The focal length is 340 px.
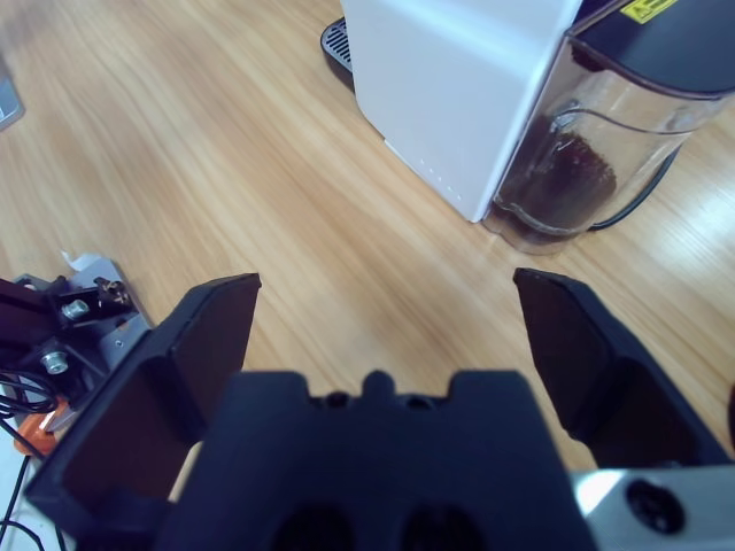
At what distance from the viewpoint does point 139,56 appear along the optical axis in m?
0.393

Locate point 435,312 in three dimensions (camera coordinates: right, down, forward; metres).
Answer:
(0.048, 0.017, 0.278)

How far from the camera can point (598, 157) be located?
0.596 ft

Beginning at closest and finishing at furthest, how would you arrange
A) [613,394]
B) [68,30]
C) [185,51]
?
[613,394]
[185,51]
[68,30]

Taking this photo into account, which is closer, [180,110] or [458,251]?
[458,251]

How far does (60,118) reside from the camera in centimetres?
36.9

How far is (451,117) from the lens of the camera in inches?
9.07

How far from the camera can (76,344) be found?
253 millimetres

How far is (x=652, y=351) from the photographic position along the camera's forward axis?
260mm

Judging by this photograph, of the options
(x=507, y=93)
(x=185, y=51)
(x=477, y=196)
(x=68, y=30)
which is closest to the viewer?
(x=507, y=93)

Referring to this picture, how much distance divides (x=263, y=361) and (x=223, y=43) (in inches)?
14.75

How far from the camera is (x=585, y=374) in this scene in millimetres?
82

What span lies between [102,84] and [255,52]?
181 mm

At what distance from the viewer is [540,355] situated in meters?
0.105

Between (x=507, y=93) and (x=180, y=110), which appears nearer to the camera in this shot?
(x=507, y=93)

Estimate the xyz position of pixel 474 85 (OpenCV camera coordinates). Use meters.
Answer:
(0.056, -0.119, 0.195)

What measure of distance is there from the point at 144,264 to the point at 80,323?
0.072 meters

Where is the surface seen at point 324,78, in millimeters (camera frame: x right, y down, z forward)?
(-56, -229, 365)

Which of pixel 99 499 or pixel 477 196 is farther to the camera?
pixel 477 196

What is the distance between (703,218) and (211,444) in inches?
15.88

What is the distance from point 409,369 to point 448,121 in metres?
0.182

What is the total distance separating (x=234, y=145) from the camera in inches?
13.51
